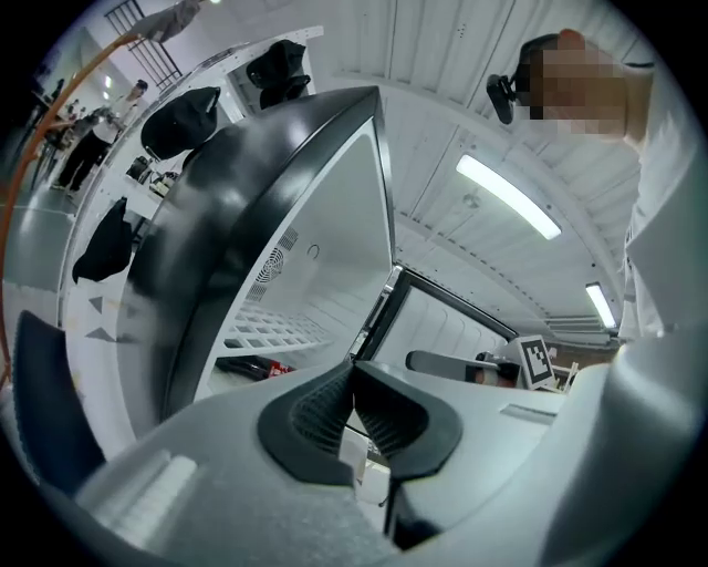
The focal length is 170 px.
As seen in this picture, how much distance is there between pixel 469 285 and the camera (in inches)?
129.60

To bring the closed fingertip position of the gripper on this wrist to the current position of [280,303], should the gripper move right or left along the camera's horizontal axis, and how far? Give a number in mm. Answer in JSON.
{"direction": "left", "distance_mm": 202}

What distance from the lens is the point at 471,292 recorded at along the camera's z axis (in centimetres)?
352.1

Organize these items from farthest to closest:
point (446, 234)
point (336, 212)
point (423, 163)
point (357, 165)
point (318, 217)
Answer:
point (446, 234), point (423, 163), point (318, 217), point (336, 212), point (357, 165)

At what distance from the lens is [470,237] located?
2272 mm

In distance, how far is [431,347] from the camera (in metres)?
0.41

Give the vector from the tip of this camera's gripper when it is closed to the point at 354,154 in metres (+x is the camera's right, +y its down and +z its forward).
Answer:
(-0.008, -0.178, 0.034)

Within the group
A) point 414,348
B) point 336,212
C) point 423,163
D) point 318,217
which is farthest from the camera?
point 423,163

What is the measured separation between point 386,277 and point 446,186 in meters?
2.00

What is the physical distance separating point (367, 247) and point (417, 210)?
2485mm

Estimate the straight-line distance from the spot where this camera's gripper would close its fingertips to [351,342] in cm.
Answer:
33.1

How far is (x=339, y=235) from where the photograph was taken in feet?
1.25

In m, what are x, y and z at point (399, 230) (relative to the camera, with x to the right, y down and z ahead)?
(0.822, -0.885, 2.920)

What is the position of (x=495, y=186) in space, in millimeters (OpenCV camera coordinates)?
(1202, -797, 1069)

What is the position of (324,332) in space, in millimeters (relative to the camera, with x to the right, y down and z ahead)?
(-82, 146, 439)

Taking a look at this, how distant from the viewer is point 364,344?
0.41 m

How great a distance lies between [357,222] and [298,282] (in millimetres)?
252

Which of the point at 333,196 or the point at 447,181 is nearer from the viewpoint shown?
the point at 333,196

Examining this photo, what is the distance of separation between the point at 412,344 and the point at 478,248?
2807 millimetres

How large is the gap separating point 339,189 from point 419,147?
6.366 ft

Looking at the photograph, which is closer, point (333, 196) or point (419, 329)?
point (333, 196)

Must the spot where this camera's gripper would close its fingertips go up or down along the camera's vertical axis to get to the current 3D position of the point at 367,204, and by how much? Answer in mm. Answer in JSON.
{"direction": "up", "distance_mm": 157}

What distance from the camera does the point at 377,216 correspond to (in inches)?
9.27

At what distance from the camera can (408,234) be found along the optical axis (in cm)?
287.7

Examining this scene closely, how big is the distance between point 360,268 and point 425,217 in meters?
2.48

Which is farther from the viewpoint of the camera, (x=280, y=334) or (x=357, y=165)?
(x=280, y=334)

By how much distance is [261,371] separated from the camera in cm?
29.8
